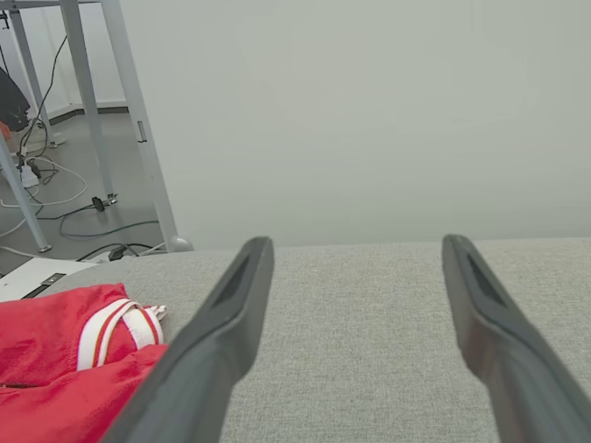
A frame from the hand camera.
What's the 3D distance the point at column 425, row 425 to the point at column 117, row 186? Answer in cm. Write numbers in words.
Answer: One hundred seventy-seven centimetres.
Range to the point at column 117, row 186? Answer in cm. Write numbers in words.
Answer: One hundred eighty-two centimetres.
Calculate the distance from the point at column 144, row 107 to the point at column 162, row 185. Answer in cm. Write numbers in words.
Answer: Thirteen centimetres.
Estimate the camera's range to the point at column 144, row 107. Answer in cm. Write numbers in words.
Answer: Sixty-eight centimetres.
Find the distance between the point at column 533, row 153 and the camera. Answer in cm. Write numbers in words.
Answer: Sixty centimetres.
What's the camera's distance to the point at column 162, row 185? Answer in cm. Write numbers in words.
Answer: Seventy-four centimetres.
What's the camera's distance to the point at column 496, row 222? Answer in cm. Write numbers in words.
Answer: Sixty-six centimetres.
What's the camera depth reading for the point at column 425, row 425? Answer in cm. Write numbers in words.
Answer: Twenty-five centimetres.
